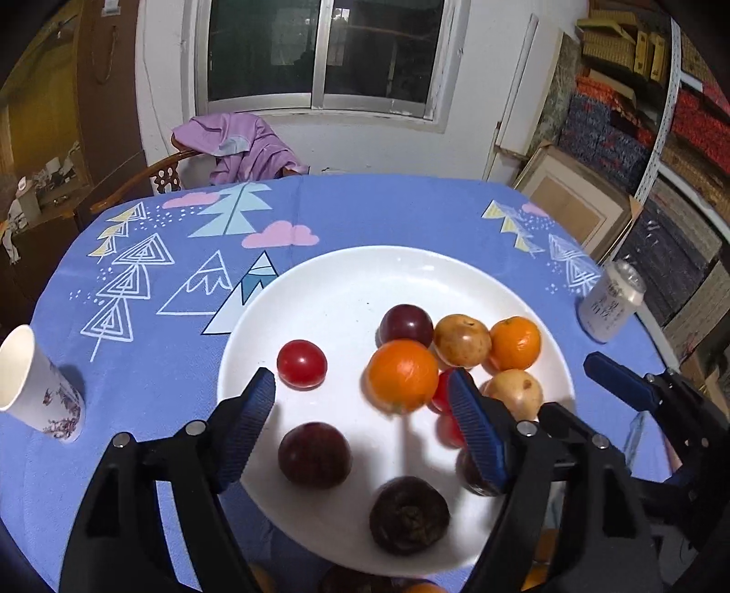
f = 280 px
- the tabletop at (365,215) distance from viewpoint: 13.8 inches
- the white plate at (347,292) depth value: 9.4 inches
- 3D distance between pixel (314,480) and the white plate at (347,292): 6.1 inches
